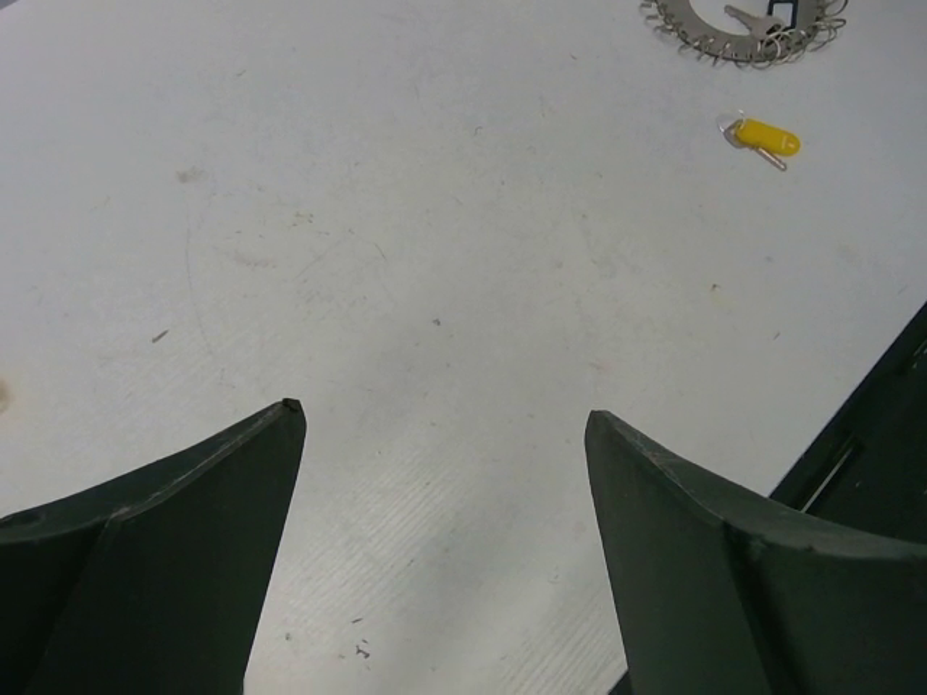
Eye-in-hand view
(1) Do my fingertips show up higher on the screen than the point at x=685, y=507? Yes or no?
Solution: yes
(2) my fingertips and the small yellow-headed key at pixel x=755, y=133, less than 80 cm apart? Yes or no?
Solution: yes
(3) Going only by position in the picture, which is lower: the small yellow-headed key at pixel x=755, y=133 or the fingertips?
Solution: the fingertips
